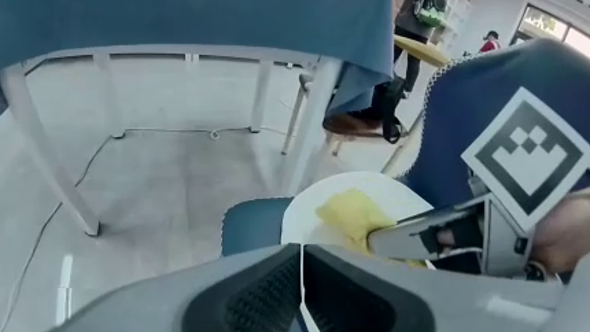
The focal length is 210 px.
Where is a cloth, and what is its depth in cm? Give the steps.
Pixel: (349, 210)
Opposite edges: (341, 234), (370, 199)
Size in pixels = √((370 - 341)² + (234 - 199)²) = 45 px
Real size ≈ 5.0 cm
Depth = focal length · real size / size in pixels = 210 · 5.0 / 45 = 23.3 cm
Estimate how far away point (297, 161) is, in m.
0.632
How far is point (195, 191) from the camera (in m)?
0.753
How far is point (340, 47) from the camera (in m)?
0.371
